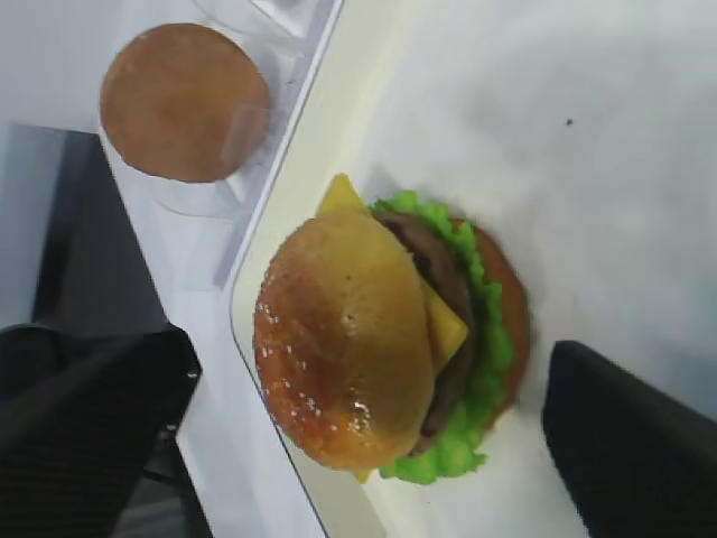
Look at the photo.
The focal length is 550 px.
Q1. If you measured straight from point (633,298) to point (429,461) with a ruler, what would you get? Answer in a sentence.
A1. A string stretched from point (633,298) to point (429,461) would measure 9.4 centimetres.

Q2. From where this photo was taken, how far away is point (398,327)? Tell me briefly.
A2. The picture puts point (398,327) at a depth of 16.9 centimetres.

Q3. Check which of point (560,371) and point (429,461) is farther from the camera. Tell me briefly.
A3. For point (560,371) versus point (429,461), the deeper object is point (429,461).

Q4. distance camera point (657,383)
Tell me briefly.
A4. Measured from the camera, point (657,383) is 16.8 centimetres away.

